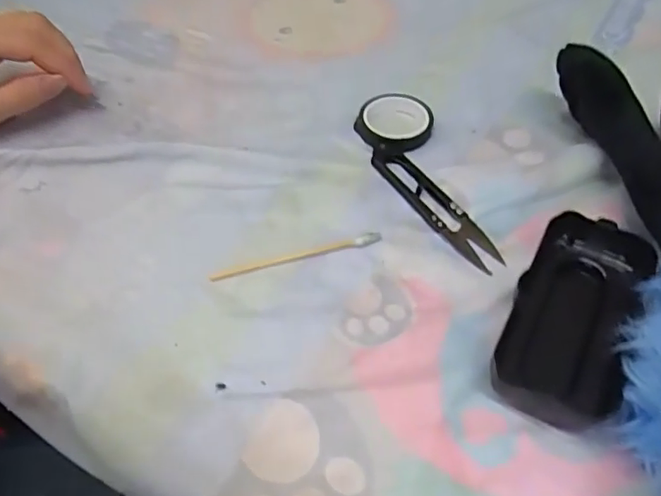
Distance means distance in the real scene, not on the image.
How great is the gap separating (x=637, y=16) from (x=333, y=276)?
36.8cm

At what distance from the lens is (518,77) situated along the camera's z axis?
40.2cm

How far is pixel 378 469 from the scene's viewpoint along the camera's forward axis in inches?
9.18

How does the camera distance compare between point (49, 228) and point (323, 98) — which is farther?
point (323, 98)

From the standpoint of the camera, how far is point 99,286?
28.4 cm

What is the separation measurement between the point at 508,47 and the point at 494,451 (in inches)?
12.16

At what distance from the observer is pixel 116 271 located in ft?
0.95

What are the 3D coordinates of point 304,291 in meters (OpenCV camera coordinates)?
(-0.014, 0.023, 0.287)

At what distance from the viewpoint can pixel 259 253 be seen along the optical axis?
302 mm

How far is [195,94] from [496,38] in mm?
235

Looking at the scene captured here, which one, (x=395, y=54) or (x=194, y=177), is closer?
(x=194, y=177)

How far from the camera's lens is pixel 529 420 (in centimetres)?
24.9

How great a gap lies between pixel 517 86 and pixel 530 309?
0.19 metres

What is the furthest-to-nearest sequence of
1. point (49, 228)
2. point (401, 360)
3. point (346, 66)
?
point (346, 66) → point (49, 228) → point (401, 360)

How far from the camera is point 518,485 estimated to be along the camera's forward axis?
0.23 meters

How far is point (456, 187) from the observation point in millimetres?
336

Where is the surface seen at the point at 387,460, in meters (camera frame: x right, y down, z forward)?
(0.024, 0.092, 0.236)

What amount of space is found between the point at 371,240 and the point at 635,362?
0.14m

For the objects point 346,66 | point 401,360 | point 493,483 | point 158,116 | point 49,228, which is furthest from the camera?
point 346,66

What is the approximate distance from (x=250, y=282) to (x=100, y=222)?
10.0 cm

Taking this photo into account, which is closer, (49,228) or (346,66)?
(49,228)

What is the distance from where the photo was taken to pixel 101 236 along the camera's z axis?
306 mm

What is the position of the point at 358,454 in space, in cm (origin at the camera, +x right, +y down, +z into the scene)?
(1.2, 9.0, 23.7)
